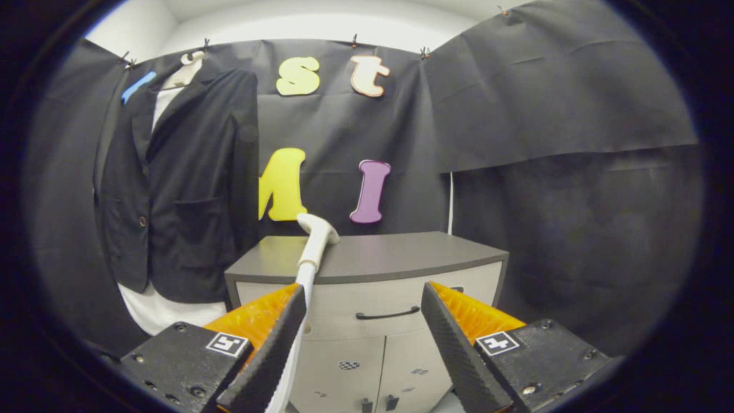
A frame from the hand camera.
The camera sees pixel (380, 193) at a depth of 1.039 meters.
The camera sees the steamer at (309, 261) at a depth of 0.338 meters.
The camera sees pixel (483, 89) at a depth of 0.642 meters.
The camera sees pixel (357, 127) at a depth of 0.929 meters.
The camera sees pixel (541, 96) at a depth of 0.431 meters.
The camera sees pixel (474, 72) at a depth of 0.656 meters.
